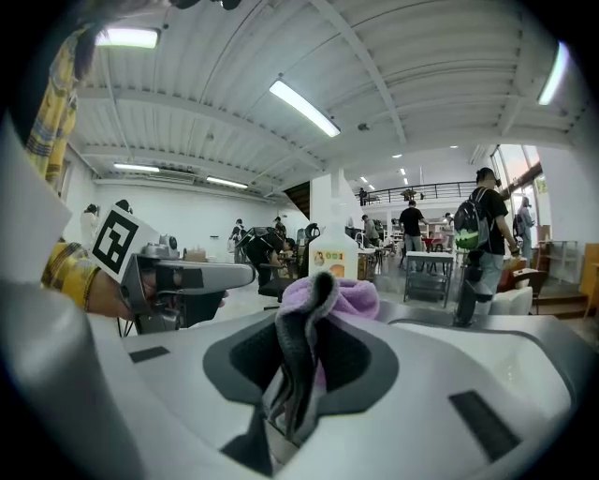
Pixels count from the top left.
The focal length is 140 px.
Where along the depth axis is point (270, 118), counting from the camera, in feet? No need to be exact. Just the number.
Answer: 6
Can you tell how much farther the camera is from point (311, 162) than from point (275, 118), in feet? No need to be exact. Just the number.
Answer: 4
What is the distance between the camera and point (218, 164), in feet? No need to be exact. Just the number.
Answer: 10
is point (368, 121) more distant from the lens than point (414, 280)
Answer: No.
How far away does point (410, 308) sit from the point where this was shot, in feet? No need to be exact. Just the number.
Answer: 1
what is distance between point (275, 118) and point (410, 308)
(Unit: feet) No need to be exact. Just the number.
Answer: 9
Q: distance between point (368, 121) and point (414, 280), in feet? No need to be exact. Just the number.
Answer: 9
